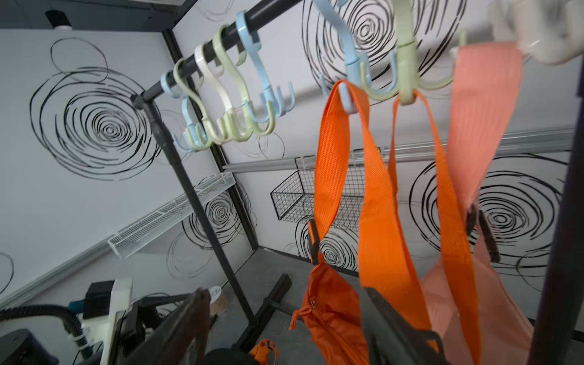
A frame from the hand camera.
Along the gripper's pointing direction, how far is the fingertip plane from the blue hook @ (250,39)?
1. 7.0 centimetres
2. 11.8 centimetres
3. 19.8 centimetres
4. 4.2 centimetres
3
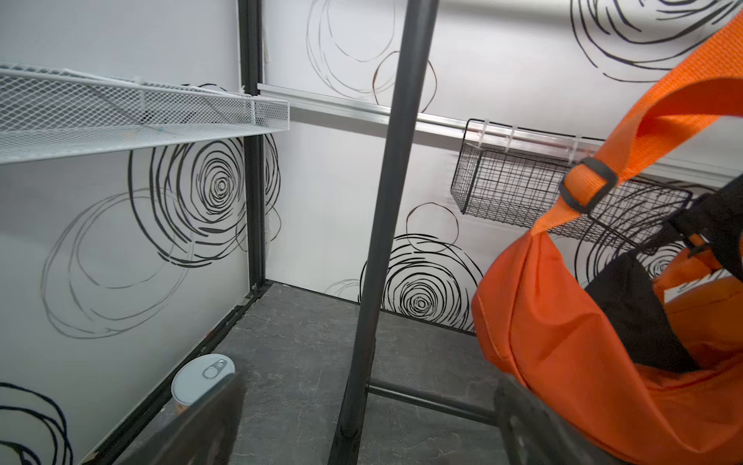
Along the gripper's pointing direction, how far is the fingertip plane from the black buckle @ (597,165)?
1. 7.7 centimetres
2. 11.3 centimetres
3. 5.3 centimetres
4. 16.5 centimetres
2
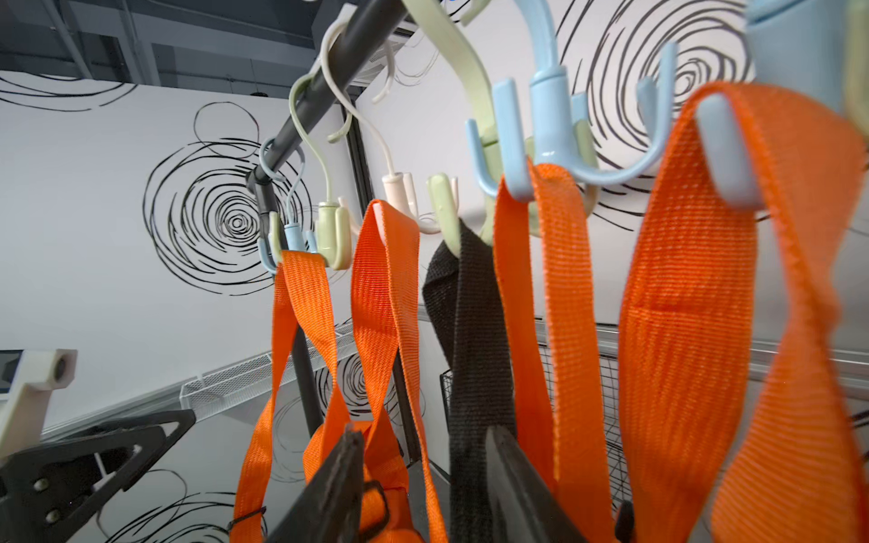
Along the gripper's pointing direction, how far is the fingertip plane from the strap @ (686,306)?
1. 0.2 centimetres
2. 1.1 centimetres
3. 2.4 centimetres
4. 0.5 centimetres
3
